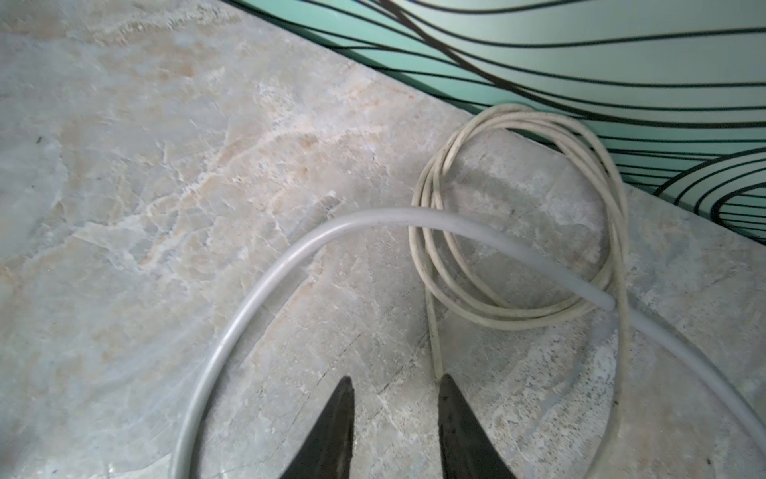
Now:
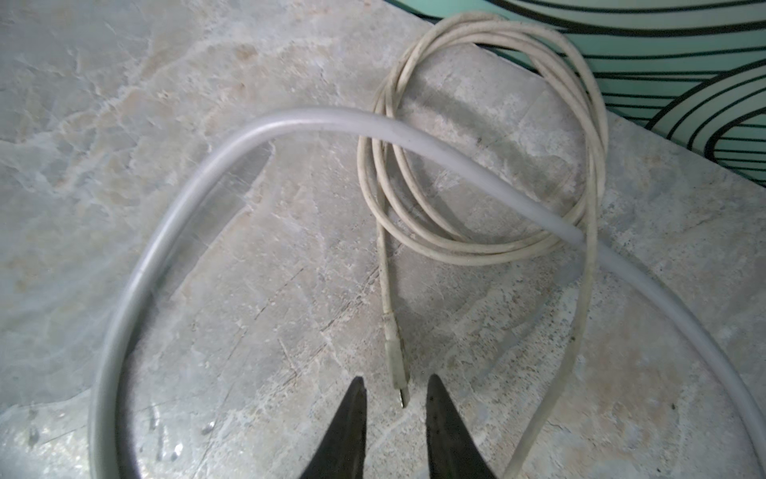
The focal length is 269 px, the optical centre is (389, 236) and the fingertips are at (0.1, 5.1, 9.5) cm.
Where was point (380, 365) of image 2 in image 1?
[433, 427]
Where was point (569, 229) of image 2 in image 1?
[601, 295]
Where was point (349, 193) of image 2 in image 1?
[400, 263]
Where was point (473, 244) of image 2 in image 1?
[515, 309]
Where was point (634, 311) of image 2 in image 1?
[663, 368]
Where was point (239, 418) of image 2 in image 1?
out of view
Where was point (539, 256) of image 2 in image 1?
[574, 318]
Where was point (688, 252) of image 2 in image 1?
[707, 310]
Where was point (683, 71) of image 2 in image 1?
[687, 152]
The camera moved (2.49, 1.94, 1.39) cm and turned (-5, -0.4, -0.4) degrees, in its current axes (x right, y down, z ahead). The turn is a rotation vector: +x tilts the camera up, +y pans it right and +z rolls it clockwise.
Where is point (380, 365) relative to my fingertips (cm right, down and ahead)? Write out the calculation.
In image 1: (433, 427)
Lens distortion: small
With the camera's turn undone = (433, 427) rotated by (5, 0.4, 0.4) degrees = (431, 394)
Parallax in x = 431 - 380 = 51 px
Pixels from centre = 431 - 389 = 42 px
Depth = (focal length * move right - pixels from centre * move ahead) / parallax = (269 * 2.49 - 42 * 1.39) / 51 = (669.81 - 58.38) / 51 = 611.43 / 51 = 12.0 cm
Right of the camera: about -0.4 cm
Down from the camera: about 5.4 cm
From the fingertips = (right, down, depth) - fingertips = (-0.4, 5.4, 12.0) - (0.1, 5.1, 9.5) = (-0.5, 0.3, 2.5) cm
Between the fingers? no
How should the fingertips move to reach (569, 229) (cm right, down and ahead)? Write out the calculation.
In image 1: (601, 295)
Lens distortion: small, but non-square pixels can throw off triangulation
Depth by eye: about 12.1 cm
Right of the camera = (x - centre x) * depth / focal length = (569 - 389) * 12.1 / 269 = 8.1 cm
Down from the camera = (y - centre y) * depth / focal length = (229 - 236) * 12.1 / 269 = -0.3 cm
From the fingertips = (right, down, depth) - fingertips = (8.1, -0.3, 12.1) - (0.1, 5.1, 9.5) = (8.0, -5.4, 2.6) cm
Between the fingers? no
